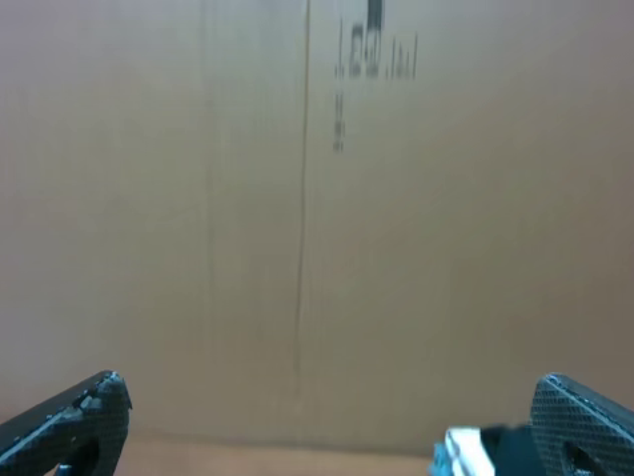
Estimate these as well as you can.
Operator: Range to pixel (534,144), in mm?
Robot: About 578 millimetres.
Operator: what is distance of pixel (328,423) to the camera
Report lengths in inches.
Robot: About 27.2 inches.
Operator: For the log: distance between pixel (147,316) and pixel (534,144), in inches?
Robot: About 25.1 inches.
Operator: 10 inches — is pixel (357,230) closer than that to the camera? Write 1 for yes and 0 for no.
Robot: 0
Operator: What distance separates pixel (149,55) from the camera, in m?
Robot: About 0.629 metres.
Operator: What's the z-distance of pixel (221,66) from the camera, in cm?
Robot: About 61.7 centimetres.
